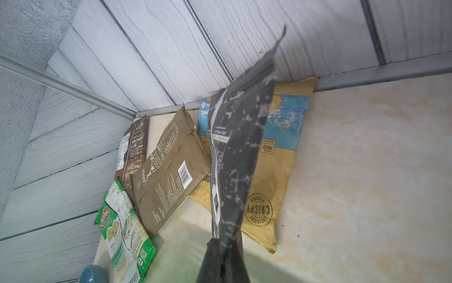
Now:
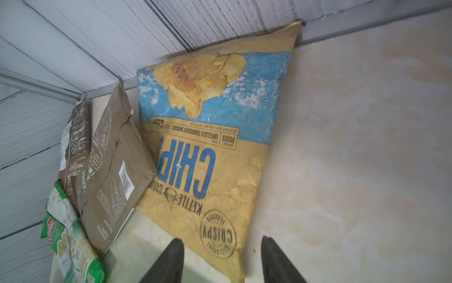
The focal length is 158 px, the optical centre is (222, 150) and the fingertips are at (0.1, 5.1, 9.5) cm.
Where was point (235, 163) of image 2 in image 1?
[272, 162]
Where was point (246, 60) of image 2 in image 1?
[281, 99]
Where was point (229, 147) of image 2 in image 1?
[268, 153]
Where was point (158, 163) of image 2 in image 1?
[211, 163]
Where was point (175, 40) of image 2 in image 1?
[228, 81]
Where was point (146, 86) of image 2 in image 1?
[206, 110]
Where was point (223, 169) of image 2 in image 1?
[263, 166]
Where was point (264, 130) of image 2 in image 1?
[293, 141]
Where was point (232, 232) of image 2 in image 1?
[269, 207]
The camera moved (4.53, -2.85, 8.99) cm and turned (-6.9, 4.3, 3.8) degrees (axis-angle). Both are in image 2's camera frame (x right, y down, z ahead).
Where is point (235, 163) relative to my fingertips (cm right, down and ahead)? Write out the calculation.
In image 1: (272, 162)
Lens distortion: small
Without the rotation = (272, 162) rotated by (6.9, -4.3, -3.8) degrees = (259, 140)
Parallax in x = 259 − 235 = 24 px
Pixels from centre = 259 − 222 = 37 px
Depth = (focal length × move right − pixels from centre × move ahead) / parallax = (158 × 4.53 − 37 × 8.99) / 24 = (715.74 − 332.63) / 24 = 383.11 / 24 = 16.0 cm
Right of the camera ≈ 1.2 cm
Down from the camera ≈ 1.2 cm
Offset = (right, down, depth) − fingertips = (1.2, 1.2, 16.0) − (0.1, 5.1, 9.5) = (1.1, -3.9, 6.5) cm
Would closing now pinch that exact spot? no
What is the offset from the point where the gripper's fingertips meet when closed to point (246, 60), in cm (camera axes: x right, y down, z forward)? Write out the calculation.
In image 1: (281, 99)
Lens distortion: small
Without the rotation = (281, 99) rotated by (6.9, -4.3, -3.8) degrees = (266, 75)
Parallax in x = 266 − 246 = 20 px
Pixels from centre = 266 − 222 = 44 px
Depth = (focal length × move right − pixels from centre × move ahead) / parallax = (158 × 4.53 − 44 × 8.99) / 20 = (715.74 − 395.56) / 20 = 320.18 / 20 = 16.0 cm
Right of the camera ≈ 2.4 cm
Down from the camera ≈ -8.5 cm
Offset = (right, down, depth) − fingertips = (2.4, -8.5, 16.0) − (0.1, 5.1, 9.5) = (2.3, -13.6, 6.5) cm
Would closing now pinch that exact spot? no
